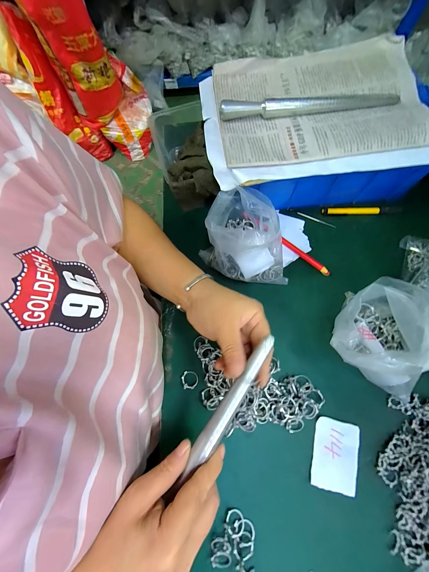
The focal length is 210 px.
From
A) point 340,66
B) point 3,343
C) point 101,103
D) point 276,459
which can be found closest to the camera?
point 3,343

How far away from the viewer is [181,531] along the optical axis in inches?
6.36

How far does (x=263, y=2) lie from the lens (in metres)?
1.02

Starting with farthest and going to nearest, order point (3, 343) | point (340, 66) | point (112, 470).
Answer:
1. point (340, 66)
2. point (112, 470)
3. point (3, 343)

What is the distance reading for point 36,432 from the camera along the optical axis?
0.438ft

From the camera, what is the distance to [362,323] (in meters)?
0.26

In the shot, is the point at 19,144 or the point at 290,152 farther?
the point at 290,152

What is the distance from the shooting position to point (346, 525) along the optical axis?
9.48 inches

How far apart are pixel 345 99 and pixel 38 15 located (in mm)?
1461

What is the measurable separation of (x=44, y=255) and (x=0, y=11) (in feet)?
6.21

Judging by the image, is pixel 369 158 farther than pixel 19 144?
Yes

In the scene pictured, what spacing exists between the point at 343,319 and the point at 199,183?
270 millimetres

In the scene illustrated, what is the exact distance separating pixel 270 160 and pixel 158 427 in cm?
38.8

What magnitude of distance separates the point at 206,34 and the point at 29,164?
5.845 feet

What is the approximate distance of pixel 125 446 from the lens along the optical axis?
0.648ft

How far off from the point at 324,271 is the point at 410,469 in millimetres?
255

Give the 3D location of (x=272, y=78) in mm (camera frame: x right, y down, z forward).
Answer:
(86, -310, 317)

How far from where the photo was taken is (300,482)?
253 mm

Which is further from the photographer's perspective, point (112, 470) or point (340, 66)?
point (340, 66)

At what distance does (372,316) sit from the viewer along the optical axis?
0.840 feet

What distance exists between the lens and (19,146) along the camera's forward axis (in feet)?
0.42

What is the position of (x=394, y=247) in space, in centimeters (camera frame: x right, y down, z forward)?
(27.8, -6.0, 32.7)

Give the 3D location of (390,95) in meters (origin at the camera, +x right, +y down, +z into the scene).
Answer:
(0.236, -0.255, 0.285)
